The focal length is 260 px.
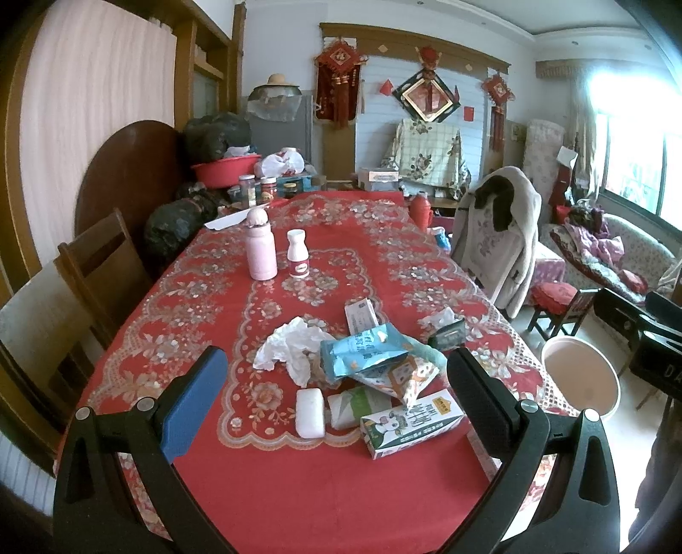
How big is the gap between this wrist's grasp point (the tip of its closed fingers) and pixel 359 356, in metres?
0.206

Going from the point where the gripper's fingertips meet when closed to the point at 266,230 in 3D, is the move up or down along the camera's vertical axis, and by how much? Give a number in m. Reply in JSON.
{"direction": "up", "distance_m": 0.143}

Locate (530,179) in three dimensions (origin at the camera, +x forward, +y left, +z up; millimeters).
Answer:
(2668, -2615, 1349)

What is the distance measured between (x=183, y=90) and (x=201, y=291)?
5.913 feet

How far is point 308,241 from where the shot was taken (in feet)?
2.694

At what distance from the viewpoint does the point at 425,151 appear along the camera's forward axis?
2.710 m

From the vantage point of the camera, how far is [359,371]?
310 millimetres

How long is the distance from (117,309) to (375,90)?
308.0cm

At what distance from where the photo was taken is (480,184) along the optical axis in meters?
1.063

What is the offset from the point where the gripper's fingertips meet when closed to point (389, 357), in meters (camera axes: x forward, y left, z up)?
(0.198, -0.068, -0.069)

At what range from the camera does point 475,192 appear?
3.606ft

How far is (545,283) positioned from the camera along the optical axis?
1.355 meters

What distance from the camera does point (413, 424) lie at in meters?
0.259

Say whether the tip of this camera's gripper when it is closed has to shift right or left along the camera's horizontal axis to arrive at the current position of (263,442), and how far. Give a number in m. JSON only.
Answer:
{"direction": "left", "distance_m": 0.092}

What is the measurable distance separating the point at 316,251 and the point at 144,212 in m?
1.009

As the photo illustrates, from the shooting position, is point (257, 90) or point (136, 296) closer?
point (136, 296)

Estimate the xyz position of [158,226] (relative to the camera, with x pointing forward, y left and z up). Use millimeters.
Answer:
(863, 717, 209)

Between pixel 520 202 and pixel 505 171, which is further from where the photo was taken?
pixel 505 171

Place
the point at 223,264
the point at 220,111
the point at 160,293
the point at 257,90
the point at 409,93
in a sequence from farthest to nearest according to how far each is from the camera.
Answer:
the point at 409,93
the point at 220,111
the point at 257,90
the point at 223,264
the point at 160,293

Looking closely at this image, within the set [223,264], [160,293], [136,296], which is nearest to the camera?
[160,293]

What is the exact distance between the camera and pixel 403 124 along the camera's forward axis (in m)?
2.544

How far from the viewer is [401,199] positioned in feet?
3.668

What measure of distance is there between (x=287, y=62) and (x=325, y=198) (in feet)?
7.930

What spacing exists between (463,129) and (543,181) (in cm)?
129.9

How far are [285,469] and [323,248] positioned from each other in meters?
0.613

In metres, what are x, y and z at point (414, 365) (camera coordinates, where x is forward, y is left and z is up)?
(0.316, -0.098, -0.112)

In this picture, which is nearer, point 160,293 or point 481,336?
point 481,336
